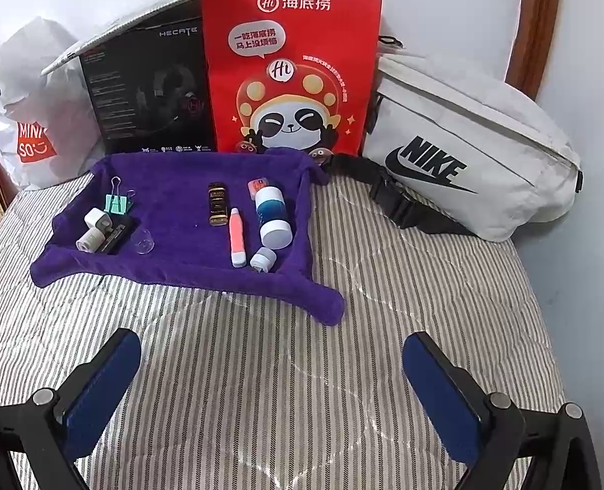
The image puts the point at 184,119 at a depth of 16.8 inches.
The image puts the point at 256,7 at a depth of 11.7 inches.
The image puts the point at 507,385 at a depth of 10.4 inches.
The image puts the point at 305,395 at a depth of 10.2 inches.
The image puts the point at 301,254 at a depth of 12.6 inches.
